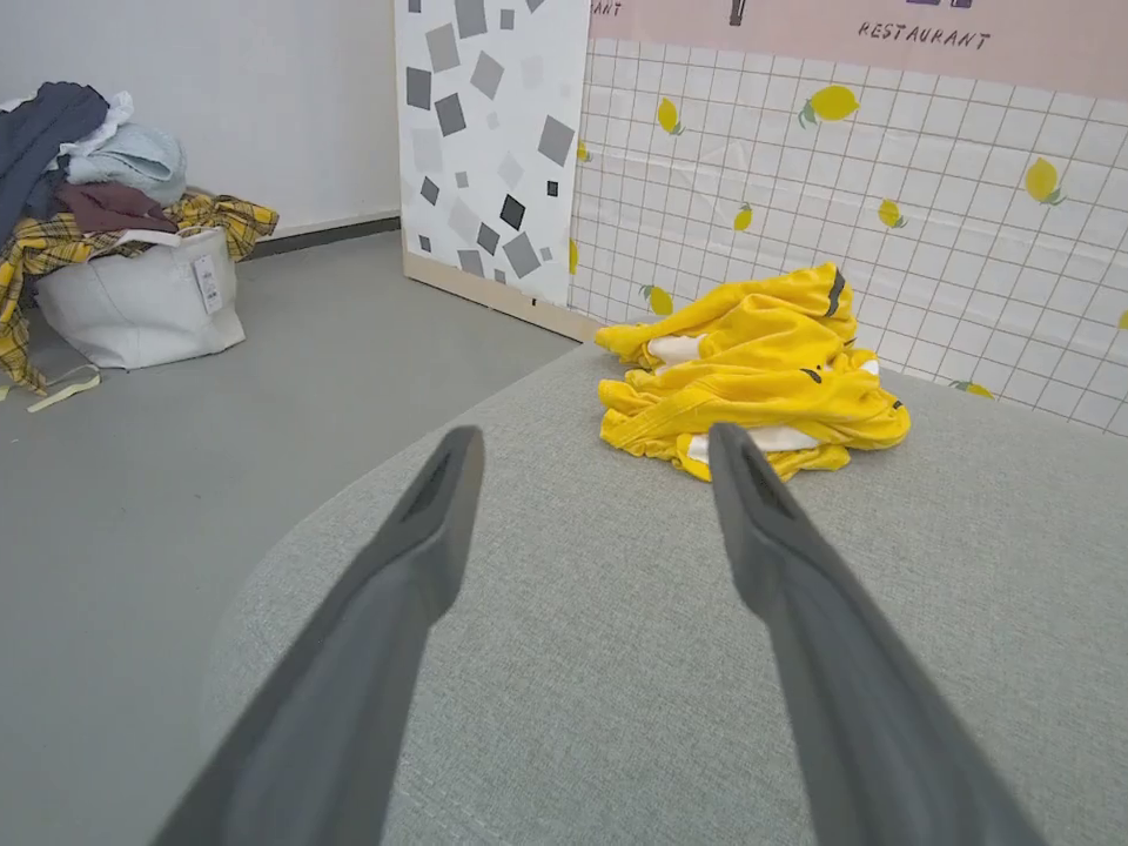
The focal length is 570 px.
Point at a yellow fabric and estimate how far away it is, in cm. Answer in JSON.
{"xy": [783, 374], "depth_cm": 33.0}
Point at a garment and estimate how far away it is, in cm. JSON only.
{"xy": [56, 119], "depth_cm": 88.7}
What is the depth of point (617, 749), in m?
0.22
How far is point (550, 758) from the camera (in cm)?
21.8
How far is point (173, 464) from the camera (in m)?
0.88
